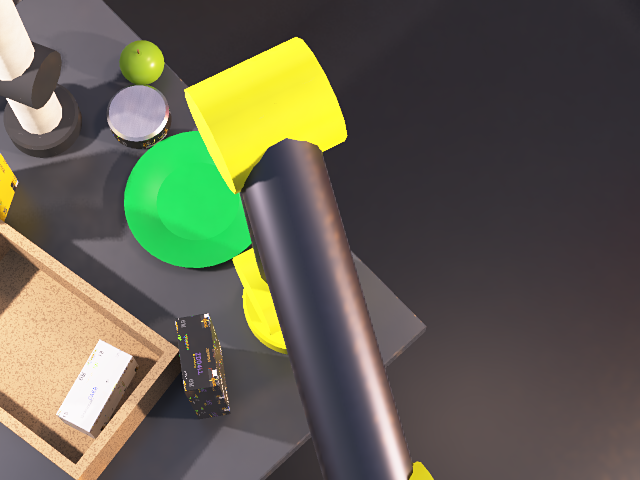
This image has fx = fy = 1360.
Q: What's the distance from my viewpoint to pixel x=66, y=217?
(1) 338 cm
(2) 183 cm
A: (2)
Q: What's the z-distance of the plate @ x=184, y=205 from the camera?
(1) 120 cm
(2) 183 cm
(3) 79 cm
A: (2)
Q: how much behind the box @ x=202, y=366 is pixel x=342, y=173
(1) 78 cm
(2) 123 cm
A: (2)
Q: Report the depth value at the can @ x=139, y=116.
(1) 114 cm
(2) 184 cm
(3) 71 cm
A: (2)
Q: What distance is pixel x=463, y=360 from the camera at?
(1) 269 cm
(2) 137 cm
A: (1)
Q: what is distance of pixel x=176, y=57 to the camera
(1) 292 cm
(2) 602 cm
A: (1)
